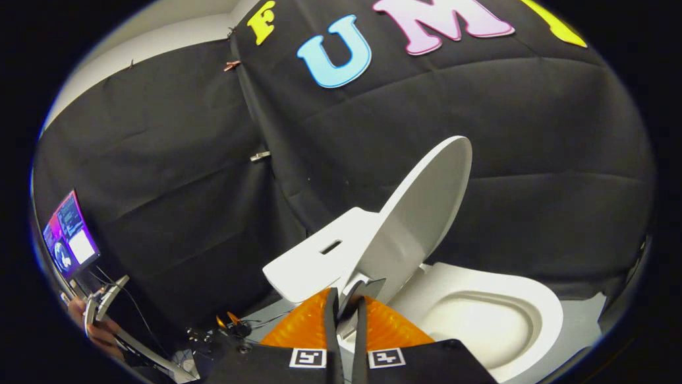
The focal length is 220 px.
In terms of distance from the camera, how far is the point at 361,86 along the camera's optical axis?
27.89 inches

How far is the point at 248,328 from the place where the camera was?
3.429 feet

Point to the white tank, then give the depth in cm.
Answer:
(317, 255), 49.0 cm

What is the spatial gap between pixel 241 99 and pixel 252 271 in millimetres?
1224

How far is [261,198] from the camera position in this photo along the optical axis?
1.22m

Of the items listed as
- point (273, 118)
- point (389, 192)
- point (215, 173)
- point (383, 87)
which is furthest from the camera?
point (273, 118)

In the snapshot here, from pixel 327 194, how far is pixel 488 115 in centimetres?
87.8

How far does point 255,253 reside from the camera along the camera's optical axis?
115.7 centimetres

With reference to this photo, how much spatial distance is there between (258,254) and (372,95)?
1.12 m

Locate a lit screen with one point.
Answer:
(70, 234)

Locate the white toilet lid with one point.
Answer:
[422, 215]

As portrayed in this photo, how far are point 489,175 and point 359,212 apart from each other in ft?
1.37

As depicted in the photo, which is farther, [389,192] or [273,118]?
[273,118]

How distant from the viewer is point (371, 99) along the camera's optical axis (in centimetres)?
70.7

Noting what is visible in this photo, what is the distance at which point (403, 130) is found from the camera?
0.68m

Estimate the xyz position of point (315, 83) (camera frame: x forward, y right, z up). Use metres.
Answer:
(0.846, -0.114, 0.553)

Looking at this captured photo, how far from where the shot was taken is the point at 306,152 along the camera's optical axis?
3.635 feet

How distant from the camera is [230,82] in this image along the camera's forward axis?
3.699ft

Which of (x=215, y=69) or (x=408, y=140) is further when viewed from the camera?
(x=215, y=69)

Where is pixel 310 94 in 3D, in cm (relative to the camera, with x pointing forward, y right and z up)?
(89.9, -14.2, 51.9)
